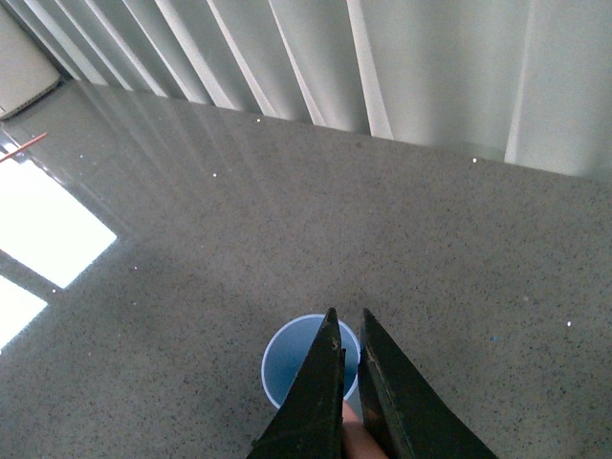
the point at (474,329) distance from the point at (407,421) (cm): 33.3
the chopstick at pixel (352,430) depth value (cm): 7.9
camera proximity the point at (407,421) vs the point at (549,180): point at (407,421)
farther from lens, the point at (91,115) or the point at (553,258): point at (91,115)
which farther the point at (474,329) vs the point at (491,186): point at (491,186)
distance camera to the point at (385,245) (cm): 45.9
